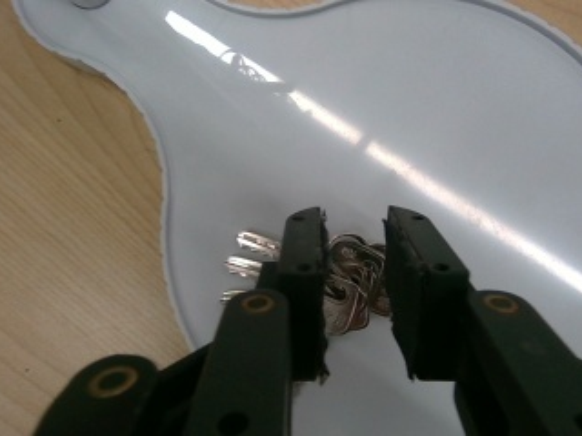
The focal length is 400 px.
Is the spot at (462, 160) nearer the camera than the spot at (148, 338) is? Yes or no? yes
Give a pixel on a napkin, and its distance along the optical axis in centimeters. This image doesn't seem to have a napkin in it.
Point to the round white dish. (482, 117)
Estimate depth: the spot at (151, 155). Use a full sentence. In this image, the depth of the spot at (151, 155) is roughly 15.8 centimetres.
